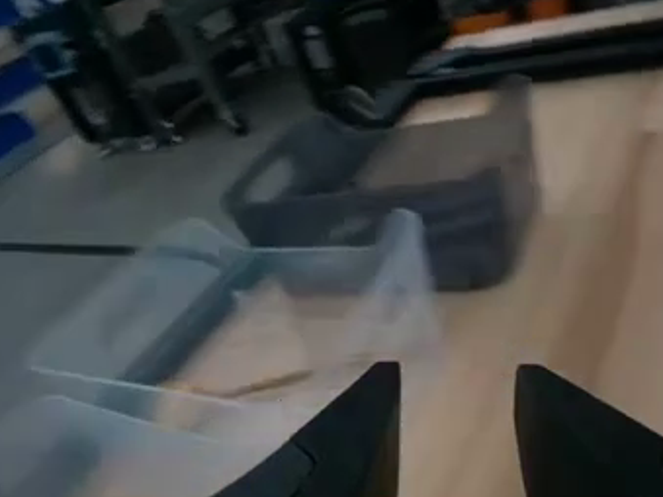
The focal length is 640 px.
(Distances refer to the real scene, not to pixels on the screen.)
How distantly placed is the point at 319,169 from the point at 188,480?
0.878ft

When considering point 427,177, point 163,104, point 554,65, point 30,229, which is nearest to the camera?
point 427,177

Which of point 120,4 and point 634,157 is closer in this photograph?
point 634,157

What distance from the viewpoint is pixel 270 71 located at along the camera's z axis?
14.569ft

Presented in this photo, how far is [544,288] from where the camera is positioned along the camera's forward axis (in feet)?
1.185

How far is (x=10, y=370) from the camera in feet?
7.974

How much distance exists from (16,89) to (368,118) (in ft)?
16.227

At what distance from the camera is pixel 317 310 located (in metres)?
0.433

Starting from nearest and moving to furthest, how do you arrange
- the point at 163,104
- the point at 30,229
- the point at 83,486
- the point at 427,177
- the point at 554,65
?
the point at 83,486 < the point at 427,177 < the point at 554,65 < the point at 30,229 < the point at 163,104

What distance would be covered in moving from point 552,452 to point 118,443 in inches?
13.79

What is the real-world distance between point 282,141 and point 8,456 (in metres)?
0.279

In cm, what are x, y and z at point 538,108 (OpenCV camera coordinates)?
(18.8, -12.7, 56.3)

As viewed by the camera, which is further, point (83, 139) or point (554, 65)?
point (83, 139)

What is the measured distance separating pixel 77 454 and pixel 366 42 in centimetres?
274.1

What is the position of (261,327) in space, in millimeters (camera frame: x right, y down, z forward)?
(-47, 54, 440)

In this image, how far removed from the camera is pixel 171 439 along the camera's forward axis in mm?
375

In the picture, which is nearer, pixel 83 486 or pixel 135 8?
pixel 83 486

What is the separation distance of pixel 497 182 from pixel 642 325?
11.0cm

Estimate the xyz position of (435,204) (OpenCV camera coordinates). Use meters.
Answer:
(0.059, -0.025, 0.357)

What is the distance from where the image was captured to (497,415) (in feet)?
0.975

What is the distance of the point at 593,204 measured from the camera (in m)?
0.411

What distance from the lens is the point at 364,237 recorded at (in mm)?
390

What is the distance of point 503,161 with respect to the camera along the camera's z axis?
0.354 m
